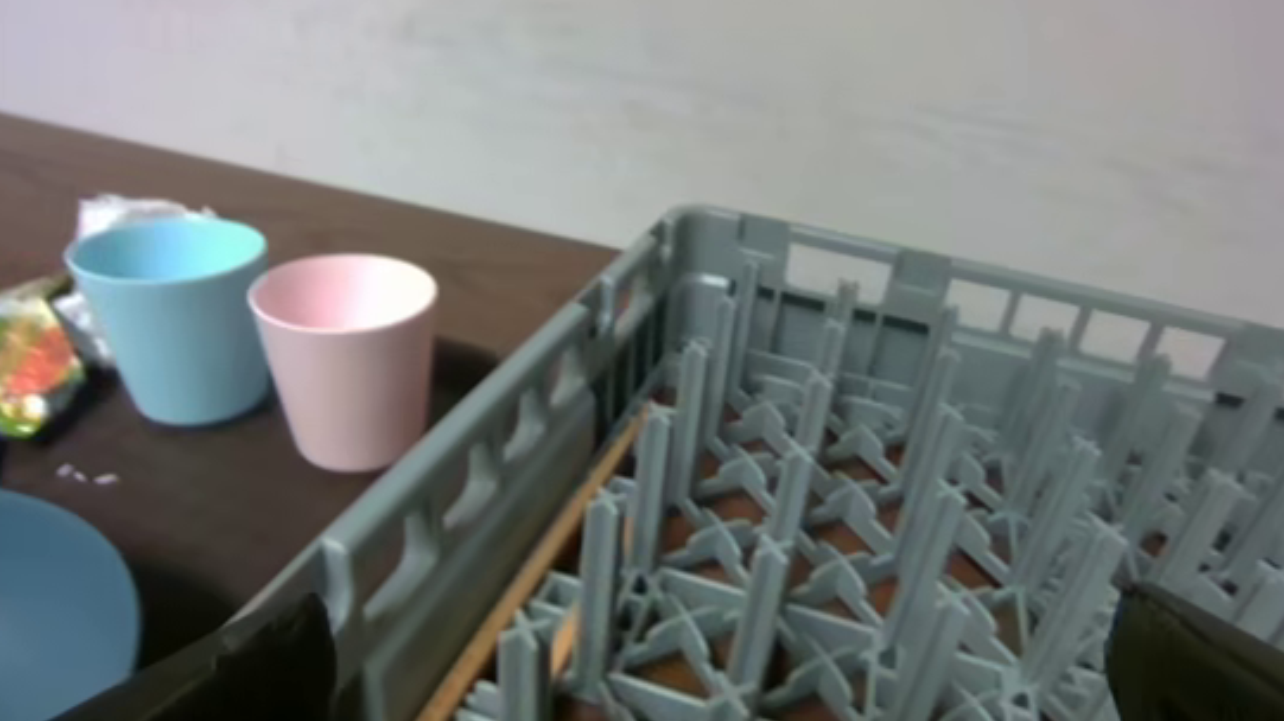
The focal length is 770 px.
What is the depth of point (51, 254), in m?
0.508
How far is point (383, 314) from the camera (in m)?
0.375
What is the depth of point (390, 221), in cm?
63.6
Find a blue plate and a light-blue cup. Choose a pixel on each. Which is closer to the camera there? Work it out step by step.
Blue plate: pixel (51, 598), depth ~ 24.7 cm
Light-blue cup: pixel (188, 257), depth ~ 37.9 cm
Comparison: 24.7 < 37.9
Answer: blue plate
